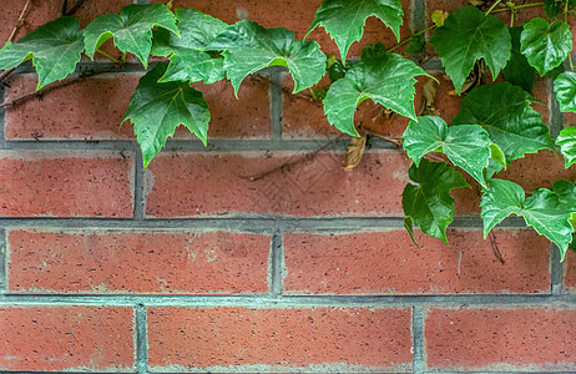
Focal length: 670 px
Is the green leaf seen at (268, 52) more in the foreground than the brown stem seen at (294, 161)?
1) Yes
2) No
1
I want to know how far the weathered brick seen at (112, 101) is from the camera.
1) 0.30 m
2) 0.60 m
2
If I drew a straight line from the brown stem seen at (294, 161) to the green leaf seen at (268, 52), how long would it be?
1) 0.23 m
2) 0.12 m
2
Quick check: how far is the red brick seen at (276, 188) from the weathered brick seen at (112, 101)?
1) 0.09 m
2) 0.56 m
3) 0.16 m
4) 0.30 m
3
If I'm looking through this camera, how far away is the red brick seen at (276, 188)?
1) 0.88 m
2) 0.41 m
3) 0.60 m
3
